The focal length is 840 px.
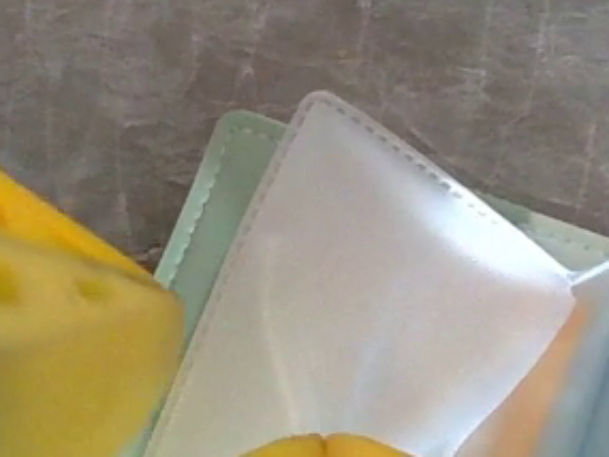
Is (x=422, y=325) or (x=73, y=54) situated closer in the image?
(x=422, y=325)

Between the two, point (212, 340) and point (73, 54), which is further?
point (73, 54)

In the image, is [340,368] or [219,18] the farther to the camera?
[219,18]

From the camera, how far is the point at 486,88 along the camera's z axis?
0.146m

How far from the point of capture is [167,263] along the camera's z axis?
0.160m

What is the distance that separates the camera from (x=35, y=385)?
84mm

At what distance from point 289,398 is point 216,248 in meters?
0.032

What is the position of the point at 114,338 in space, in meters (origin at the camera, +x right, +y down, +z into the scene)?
(-0.021, 0.012, 0.094)

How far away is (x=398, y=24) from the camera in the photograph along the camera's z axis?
6.06 inches

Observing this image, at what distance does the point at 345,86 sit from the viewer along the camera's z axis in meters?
0.155

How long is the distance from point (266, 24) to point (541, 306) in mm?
77

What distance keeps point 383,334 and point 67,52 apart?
3.75 inches

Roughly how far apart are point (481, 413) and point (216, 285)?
0.167 feet

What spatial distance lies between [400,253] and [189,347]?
4.2cm

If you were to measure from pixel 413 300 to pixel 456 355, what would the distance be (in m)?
0.011

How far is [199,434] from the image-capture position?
14.6 cm

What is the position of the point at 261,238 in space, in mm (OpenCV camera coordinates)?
(-7, 2, 149)

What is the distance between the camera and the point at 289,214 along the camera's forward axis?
0.484ft

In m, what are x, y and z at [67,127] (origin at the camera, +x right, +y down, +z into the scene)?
(-0.050, -0.021, 0.176)

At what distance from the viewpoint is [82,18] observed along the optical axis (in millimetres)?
181

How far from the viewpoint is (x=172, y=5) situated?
0.568 ft
